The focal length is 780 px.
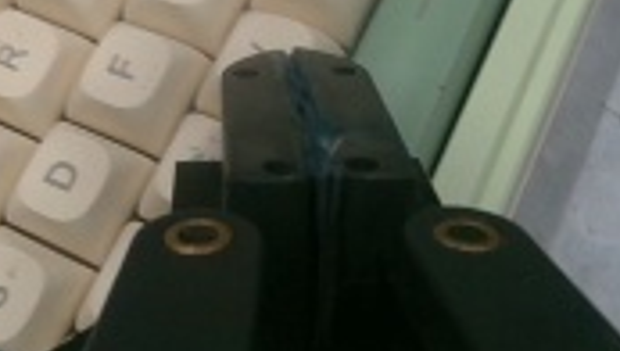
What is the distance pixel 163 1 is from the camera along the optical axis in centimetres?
11.9

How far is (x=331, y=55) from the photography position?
11.5 centimetres

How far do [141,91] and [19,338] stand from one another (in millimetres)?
39

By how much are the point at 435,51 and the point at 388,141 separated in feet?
0.092

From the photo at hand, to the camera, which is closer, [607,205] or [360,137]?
[360,137]

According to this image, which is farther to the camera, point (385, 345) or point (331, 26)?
point (331, 26)

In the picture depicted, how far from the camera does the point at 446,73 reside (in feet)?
0.368

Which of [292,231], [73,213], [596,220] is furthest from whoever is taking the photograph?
[596,220]

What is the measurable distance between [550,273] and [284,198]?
28 millimetres

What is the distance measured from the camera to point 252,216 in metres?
0.085

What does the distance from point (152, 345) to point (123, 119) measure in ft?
0.188

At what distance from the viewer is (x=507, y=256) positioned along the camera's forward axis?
77 millimetres

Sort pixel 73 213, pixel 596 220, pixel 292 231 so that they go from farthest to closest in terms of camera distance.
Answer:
pixel 596 220 → pixel 73 213 → pixel 292 231

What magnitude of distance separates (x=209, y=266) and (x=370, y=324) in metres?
0.025

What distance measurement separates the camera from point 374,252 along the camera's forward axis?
3.41 inches

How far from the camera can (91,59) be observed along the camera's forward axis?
0.386 feet

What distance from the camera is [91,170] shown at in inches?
4.37

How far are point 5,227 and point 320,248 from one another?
0.173 feet

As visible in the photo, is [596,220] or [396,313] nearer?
[396,313]

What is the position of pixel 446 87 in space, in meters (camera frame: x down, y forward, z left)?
(-0.013, 0.113, -0.019)

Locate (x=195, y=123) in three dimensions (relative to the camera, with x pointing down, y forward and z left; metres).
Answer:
(-0.008, 0.114, 0.017)

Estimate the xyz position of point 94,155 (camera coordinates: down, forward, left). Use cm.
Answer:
(-0.3, 11.2, 3.2)

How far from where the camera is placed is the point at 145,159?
115 millimetres
